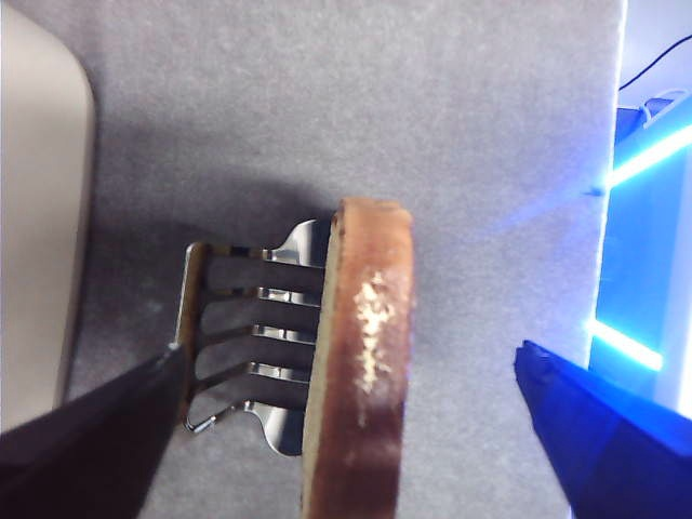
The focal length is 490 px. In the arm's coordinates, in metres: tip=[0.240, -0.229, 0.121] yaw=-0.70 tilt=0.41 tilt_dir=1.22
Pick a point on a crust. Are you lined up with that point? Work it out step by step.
Crust: pixel (368, 345)
Spot straight below the gripper: (387, 320)
Offset right in the picture ≈ 0.009 m, after correcting for the viewing angle (in raw pixels, the point is left of the landing spot)
Offset up in the picture ≈ 0.010 m, after correcting for the viewing angle (in raw pixels, the point is below the landing spot)
Picture right, in the arm's axes = (cos(yaw), sin(yaw)) = (cos(-0.70), sin(-0.70)) = (0.765, -0.644)
Picture up, in the arm's axes = (-sin(yaw), cos(yaw)) = (0.644, 0.765)
Move = offset right × picture right + offset up × picture up = 0.009 × (0.765, -0.644) + 0.010 × (0.644, 0.765) = (0.013, 0.002) m
Goal = tip + move = (0.240, -0.229) + (0.013, 0.002) = (0.253, -0.227) m
Length of the move = √(0.013² + 0.002²) = 0.013 m
Lined up (within 0.02 m)? 0.013 < 0.02, so yes
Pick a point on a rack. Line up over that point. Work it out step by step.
Rack: pixel (248, 336)
Spot straight below the gripper: (387, 320)
Offset right in the picture ≈ -0.069 m
Offset up in the picture ≈ -0.008 m
Picture right, in the arm's axes = (cos(yaw), sin(yaw)) = (cos(-0.70), sin(-0.70)) = (0.765, -0.644)
Picture up, in the arm's axes = (-sin(yaw), cos(yaw)) = (0.644, 0.765)
Move = offset right × picture right + offset up × picture up = -0.069 × (0.765, -0.644) + (-0.008) × (0.644, 0.765) = (-0.058, 0.038) m
Goal = tip + move = (0.240, -0.229) + (-0.058, 0.038) = (0.182, -0.191) m
Length of the move = √((-0.058)² + 0.038²) = 0.069 m
Lined up already (within 0.02 m)? 0.069 ≥ 0.02, so no
